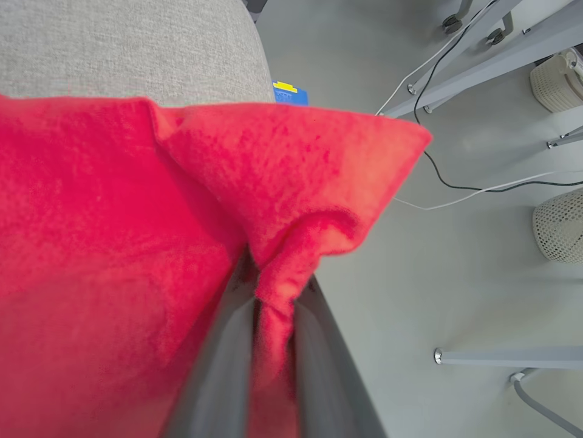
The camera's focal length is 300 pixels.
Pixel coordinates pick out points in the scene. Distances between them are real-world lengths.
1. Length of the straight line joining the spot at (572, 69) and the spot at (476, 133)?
57.5 cm
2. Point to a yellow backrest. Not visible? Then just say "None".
None
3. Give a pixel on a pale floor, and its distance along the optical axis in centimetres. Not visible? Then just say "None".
(451, 292), 100.6 cm
